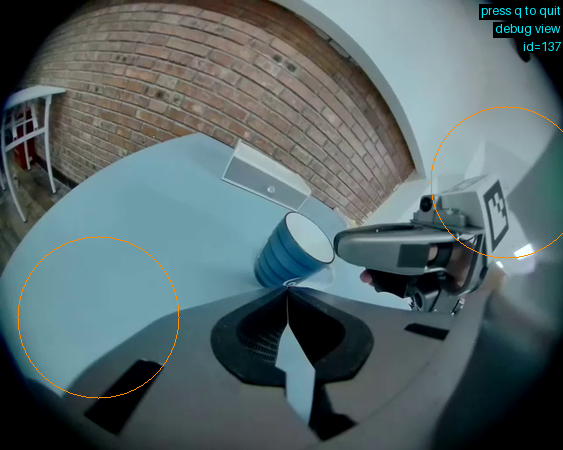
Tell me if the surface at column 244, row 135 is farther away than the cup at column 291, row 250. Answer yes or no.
yes
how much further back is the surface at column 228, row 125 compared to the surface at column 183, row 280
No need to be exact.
approx. 350 mm
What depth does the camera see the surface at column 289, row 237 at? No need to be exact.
approx. 124 mm
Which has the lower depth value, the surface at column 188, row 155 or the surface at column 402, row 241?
the surface at column 402, row 241
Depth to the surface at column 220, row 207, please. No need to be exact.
approx. 227 mm
